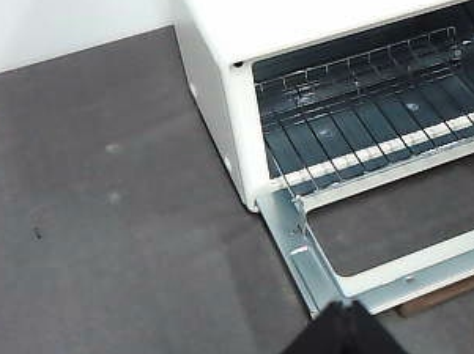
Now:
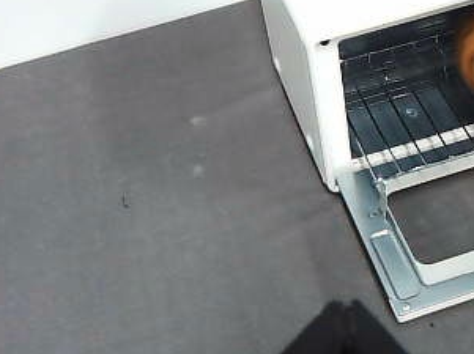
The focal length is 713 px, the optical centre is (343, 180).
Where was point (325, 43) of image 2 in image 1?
[238, 65]
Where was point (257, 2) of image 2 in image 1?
[171, 29]
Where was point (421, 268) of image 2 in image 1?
[341, 281]
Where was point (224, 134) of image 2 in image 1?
[141, 160]
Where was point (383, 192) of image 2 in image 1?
[301, 210]
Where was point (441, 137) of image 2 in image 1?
[356, 155]
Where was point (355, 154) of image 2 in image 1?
[273, 175]
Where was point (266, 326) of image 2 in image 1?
[189, 348]
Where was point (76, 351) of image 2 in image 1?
out of view
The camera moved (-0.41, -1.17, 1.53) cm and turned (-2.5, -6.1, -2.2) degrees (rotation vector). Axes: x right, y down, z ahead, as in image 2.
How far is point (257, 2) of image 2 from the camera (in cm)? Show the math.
Match in image 1: (171, 29)
Lens distortion: small
Without the rotation = (171, 29) rotated by (2.5, 6.1, 2.2) degrees = (255, -6)
Shift in y = -6 - 2 = -8 px, too small to triangulate
Depth by eye: about 89.7 cm
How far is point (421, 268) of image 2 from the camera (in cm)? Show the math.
Match in image 1: (341, 281)
Lens distortion: small
Without the rotation = (341, 281) rotated by (2.5, 6.1, 2.2) degrees = (414, 251)
Shift in y = 251 - 268 = -17 px
Pixels from centre = 251 - 180 = 71 px
Depth = (focal length * move down - pixels from centre * move ahead) / shift = (713 * (-1.17) - 71 * 1.53) / (-17) = (-834.21 - 108.63) / (-17) = -942.84 / (-17) = 55.5 cm
